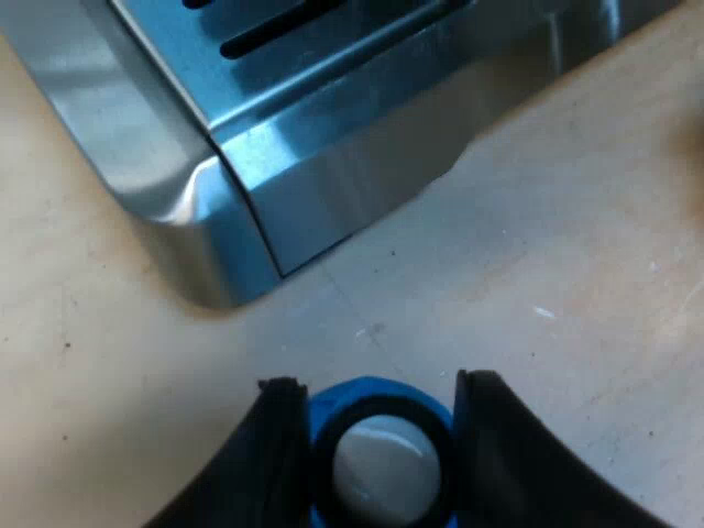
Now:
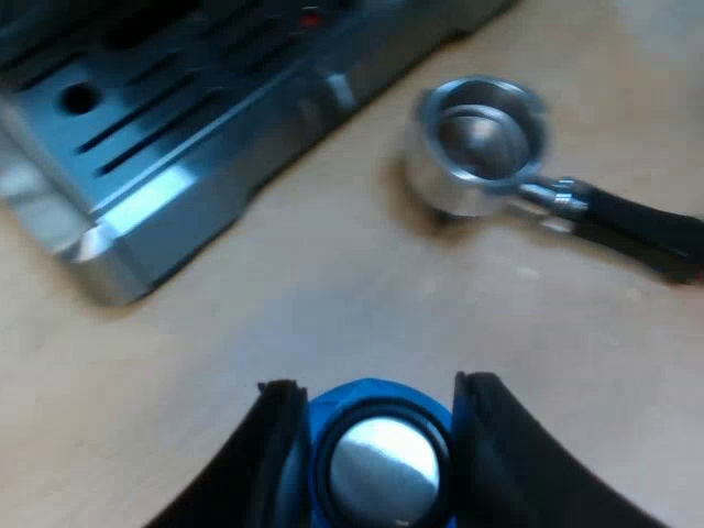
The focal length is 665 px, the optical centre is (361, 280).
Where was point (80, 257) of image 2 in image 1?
[176, 215]
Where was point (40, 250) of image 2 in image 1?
[93, 174]
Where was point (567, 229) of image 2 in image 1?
out of view
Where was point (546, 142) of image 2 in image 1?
out of view
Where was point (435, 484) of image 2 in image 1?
moved
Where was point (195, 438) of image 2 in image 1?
out of view
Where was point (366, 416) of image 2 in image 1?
moved
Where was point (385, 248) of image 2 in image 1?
[670, 268]
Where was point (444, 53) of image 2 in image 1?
out of view
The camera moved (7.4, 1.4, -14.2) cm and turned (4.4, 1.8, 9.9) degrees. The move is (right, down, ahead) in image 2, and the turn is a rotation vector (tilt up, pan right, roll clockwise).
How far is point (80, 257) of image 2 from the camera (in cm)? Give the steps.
In image 1: (176, 215)
Lens distortion: small
Corrected for the turn = (176, 215) rotated by (-4.4, -1.8, -9.9) degrees = (150, 300)
Parallax in x = 150 - 80 = 70 px
Pixels from centre = 150 - 361 = -211 px
Depth = (focal length · move right - pixels from centre · move ahead) / parallax = (665 · 7.4 - (-211) · (-14.2)) / 70 = (4921 - 2996.2) / 70 = 1924.8 / 70 = 27.5 cm
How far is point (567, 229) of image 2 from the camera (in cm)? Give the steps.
In image 1: out of view, so can't triangulate
Depth ≈ 32.8 cm
